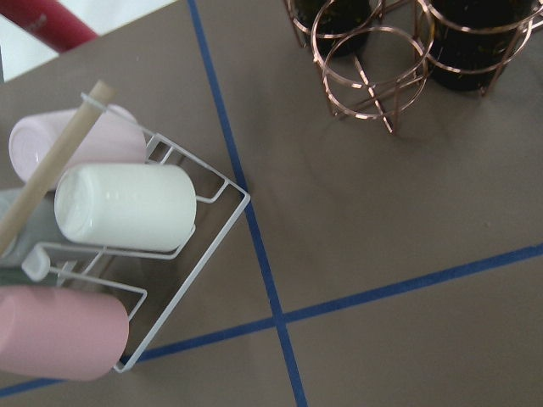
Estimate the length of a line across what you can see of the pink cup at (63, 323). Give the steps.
Real size ≈ 7.5 cm
Edges: (59, 378), (66, 288)
Size in pixels = √((66 - 59)² + (378 - 288)²) = 90 px
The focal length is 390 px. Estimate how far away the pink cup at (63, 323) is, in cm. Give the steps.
Depth = focal length × real size / size in pixels = 390 × 7.5 / 90 = 32.5 cm
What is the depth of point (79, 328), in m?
0.31
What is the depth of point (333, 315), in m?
0.37
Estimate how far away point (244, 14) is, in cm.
44.6
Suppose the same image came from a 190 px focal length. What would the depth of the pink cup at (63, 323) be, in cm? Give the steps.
Depth = focal length × real size / size in pixels = 190 × 7.5 / 90 = 15.8 cm
